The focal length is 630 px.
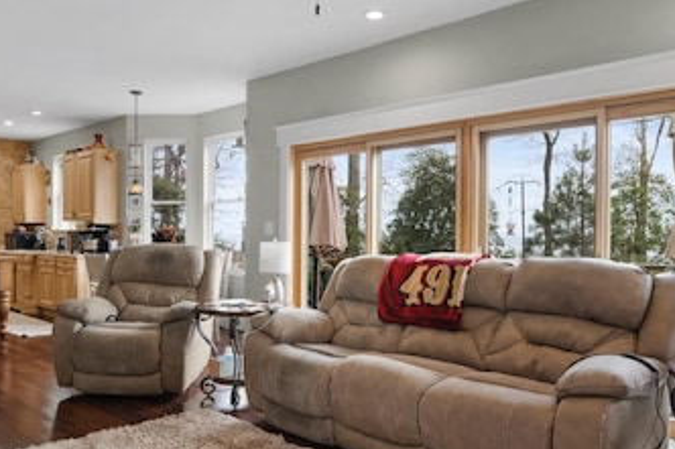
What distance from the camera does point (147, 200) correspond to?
8.27m

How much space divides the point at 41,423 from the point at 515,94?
3.69m

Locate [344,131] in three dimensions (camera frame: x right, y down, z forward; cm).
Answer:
(5, -80, 541)

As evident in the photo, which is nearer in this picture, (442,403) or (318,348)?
(442,403)

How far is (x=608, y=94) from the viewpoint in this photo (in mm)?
3926

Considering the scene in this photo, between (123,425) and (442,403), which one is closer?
(442,403)

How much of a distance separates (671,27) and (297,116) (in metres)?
3.15

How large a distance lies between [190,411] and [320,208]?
97.3 inches

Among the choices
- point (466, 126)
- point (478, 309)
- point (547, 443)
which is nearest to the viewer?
point (547, 443)

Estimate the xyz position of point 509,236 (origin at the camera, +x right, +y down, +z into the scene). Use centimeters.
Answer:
(122, 9, 456)

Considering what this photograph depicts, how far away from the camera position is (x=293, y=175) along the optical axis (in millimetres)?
5968

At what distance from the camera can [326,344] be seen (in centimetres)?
389

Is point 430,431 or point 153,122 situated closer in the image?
point 430,431

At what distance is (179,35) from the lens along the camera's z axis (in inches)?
194

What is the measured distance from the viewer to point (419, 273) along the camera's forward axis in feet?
12.3

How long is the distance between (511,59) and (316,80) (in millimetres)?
1931

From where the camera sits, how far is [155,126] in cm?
813

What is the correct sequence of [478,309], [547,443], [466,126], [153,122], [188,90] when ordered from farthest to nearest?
[153,122], [188,90], [466,126], [478,309], [547,443]

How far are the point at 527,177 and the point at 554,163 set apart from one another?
0.66 ft

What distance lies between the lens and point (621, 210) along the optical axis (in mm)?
4043

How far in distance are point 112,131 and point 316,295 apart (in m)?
4.30

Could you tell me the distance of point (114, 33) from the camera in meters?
4.85

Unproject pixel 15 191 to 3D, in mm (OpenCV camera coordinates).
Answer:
(-5161, -517, 9717)
